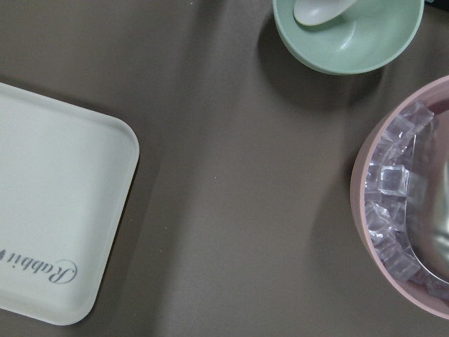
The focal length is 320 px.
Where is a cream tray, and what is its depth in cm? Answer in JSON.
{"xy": [49, 210], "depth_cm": 34.4}
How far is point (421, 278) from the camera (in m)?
0.287
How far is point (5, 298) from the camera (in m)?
0.343
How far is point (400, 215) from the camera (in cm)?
28.5
